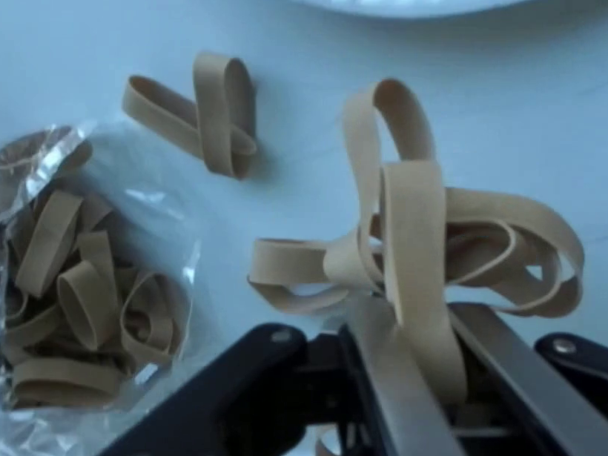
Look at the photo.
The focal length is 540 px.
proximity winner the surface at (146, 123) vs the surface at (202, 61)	the surface at (202, 61)
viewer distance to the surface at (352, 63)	19.1 centimeters
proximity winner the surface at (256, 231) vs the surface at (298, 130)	the surface at (298, 130)
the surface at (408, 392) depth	9.4 centimeters
